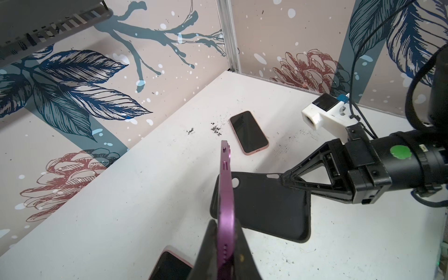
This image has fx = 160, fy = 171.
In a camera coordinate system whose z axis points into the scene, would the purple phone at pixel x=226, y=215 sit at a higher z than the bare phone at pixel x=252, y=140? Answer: no
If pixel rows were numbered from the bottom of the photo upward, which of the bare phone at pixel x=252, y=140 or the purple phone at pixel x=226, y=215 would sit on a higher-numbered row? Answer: the bare phone
